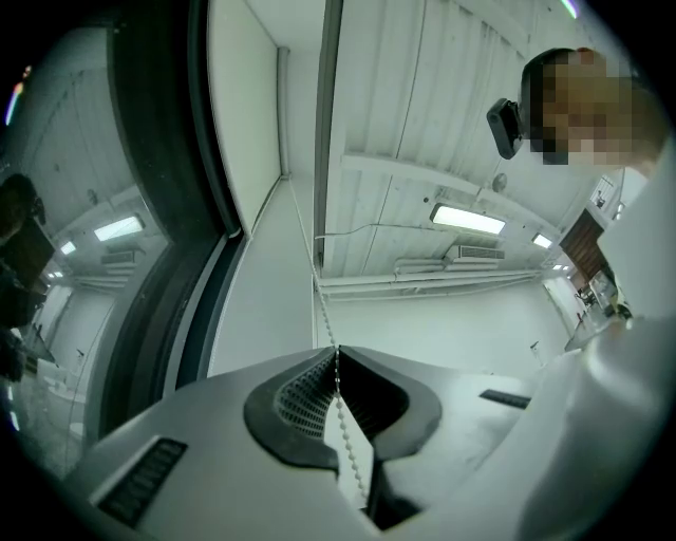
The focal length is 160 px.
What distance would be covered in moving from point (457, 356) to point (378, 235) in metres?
1.941

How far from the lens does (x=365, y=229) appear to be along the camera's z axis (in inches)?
67.29

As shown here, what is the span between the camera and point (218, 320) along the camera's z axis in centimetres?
31.8

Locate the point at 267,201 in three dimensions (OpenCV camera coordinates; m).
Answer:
(-0.322, -0.323, 0.673)

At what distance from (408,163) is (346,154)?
0.511 metres

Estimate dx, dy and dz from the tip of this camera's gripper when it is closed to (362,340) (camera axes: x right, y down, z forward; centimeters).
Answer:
(29.9, 78.6, 168.9)

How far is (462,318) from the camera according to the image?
6.745ft

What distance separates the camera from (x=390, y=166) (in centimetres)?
104.0

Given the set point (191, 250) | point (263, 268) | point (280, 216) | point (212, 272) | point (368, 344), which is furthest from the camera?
point (368, 344)

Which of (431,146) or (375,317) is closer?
(431,146)

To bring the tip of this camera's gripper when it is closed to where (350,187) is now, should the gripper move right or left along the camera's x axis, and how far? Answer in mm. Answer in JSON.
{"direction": "right", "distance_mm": 109}

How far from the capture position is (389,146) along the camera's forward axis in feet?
3.508

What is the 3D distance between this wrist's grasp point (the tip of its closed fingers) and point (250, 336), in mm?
300

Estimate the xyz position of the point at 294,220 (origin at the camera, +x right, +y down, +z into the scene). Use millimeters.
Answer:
(-169, -199, 602)

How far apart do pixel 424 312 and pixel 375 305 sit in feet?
2.430

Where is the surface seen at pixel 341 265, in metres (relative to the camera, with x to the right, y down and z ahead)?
(0.061, -0.064, 2.108)

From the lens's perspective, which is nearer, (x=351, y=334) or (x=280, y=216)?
(x=280, y=216)

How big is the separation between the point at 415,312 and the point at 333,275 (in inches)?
50.75

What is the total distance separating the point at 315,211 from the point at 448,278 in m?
2.015

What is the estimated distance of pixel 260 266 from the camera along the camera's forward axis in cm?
44.1

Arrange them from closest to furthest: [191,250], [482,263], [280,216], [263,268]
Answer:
1. [191,250]
2. [263,268]
3. [280,216]
4. [482,263]

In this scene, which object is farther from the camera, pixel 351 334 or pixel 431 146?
pixel 351 334

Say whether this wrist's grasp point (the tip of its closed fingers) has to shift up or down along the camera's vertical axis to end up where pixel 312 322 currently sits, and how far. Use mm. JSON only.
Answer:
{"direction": "down", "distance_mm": 65}

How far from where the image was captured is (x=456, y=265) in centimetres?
200.7

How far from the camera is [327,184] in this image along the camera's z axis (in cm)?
109.7

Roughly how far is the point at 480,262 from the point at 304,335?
2.942 meters

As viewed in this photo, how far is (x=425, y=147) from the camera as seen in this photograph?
1060 millimetres
